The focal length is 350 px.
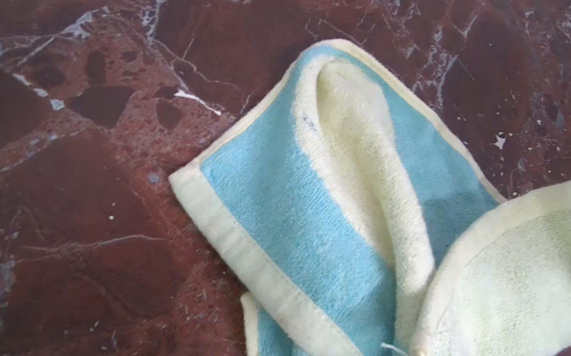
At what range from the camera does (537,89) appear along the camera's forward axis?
0.304 meters

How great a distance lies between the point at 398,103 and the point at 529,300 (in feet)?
0.438

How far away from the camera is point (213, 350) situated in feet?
0.531

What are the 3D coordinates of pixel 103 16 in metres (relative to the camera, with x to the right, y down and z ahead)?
(-0.103, -0.084, 0.206)

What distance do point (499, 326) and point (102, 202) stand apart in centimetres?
20.6

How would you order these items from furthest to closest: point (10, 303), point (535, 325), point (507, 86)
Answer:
point (507, 86) > point (535, 325) > point (10, 303)

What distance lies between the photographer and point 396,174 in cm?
17.5

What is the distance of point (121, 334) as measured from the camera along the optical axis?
15.3 centimetres

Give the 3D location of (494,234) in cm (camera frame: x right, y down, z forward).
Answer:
(10.7, 2.8, 17.8)

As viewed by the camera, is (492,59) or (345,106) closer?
(345,106)

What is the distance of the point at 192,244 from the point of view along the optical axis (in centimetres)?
17.7

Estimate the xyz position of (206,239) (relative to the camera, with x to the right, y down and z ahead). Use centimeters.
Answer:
(-4.1, 3.0, 18.0)

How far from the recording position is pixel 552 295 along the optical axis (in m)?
0.172

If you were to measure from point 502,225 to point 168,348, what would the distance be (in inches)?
6.86

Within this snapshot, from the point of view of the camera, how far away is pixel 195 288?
0.556 ft

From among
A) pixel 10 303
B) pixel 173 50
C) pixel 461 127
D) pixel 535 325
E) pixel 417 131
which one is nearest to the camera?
pixel 10 303

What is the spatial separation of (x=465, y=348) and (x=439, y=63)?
0.199 metres

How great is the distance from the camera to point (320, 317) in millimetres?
147

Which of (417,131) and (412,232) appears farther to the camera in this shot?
(417,131)

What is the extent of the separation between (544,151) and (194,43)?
272 mm

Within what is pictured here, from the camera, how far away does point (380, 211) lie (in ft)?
0.567

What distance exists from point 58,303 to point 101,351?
2.7 centimetres

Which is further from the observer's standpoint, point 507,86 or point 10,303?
point 507,86
